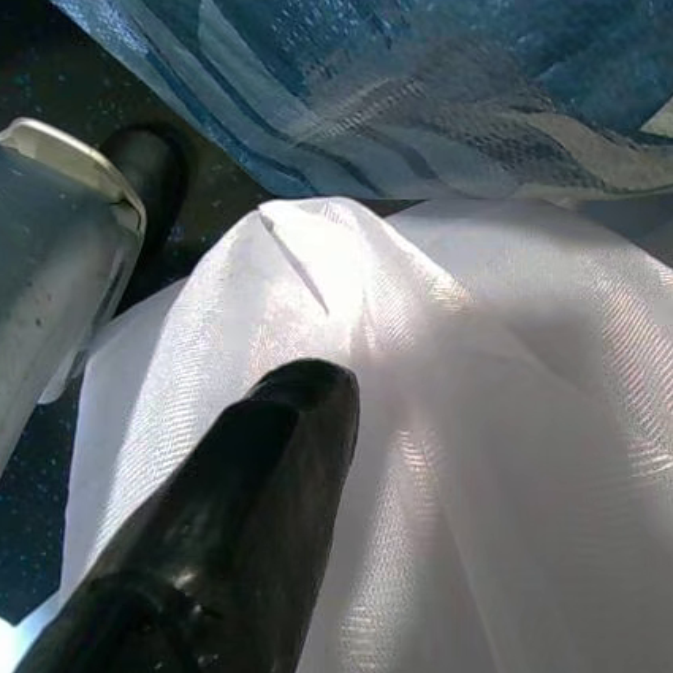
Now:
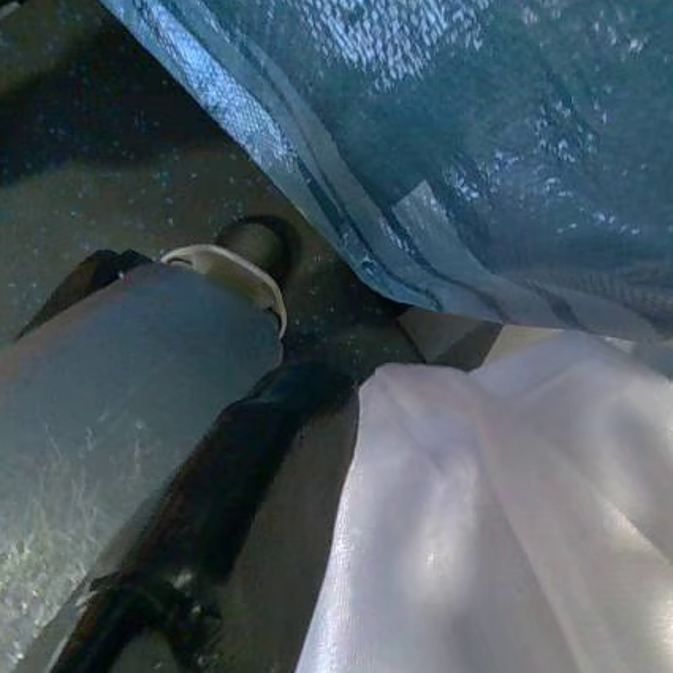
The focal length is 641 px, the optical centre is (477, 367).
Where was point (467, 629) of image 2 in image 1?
hidden
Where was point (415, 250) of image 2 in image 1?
[246, 105]
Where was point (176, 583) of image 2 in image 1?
on the gripper
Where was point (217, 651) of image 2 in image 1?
on the gripper
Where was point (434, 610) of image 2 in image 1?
hidden
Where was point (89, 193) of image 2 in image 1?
out of view
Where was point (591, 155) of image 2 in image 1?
out of view
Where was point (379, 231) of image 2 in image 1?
[205, 86]
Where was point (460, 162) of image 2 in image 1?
out of view
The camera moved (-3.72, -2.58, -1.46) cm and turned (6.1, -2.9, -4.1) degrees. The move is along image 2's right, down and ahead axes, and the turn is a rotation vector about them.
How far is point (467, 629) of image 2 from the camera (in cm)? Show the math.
Match in image 1: hidden, so can't triangulate
Depth by eye ≈ 12.4 cm
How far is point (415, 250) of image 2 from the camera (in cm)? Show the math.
Match in image 1: (246, 105)
Lens distortion: small
Corrected for the turn = (246, 105) rotated by (-6.1, 2.9, 4.1) degrees = (306, 171)
Disparity in x = 306 - 415 = -109 px
Pixels from centre = 306 - 477 = -171 px
Depth = (focal length * move right - pixels from centre * move ahead) / disparity = (641 * (-3.72) - (-171) * (-1.46)) / (-109) = (-2384.52 - 249.66) / (-109) = -2634.18 / (-109) = 24.2 cm
